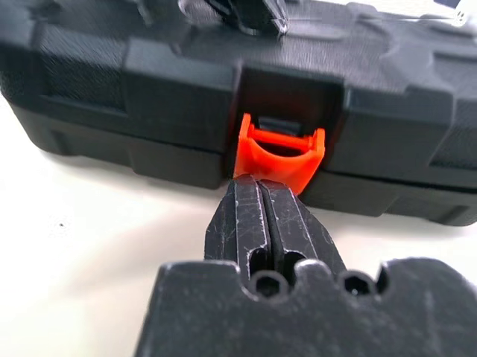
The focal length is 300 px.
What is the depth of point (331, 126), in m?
0.098
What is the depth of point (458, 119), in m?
0.092
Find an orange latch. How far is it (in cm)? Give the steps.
Position in the image: (294, 170)
Opposite edges: (238, 147), (319, 163)
Span in the image = √((319 − 238)² + (163 − 147)²) = 83 px
Physical span ≈ 2.7 cm
Depth = focal length × physical span / span in the image = 300 × 2.7 / 83 = 9.8 cm
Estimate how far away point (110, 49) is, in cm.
9.4
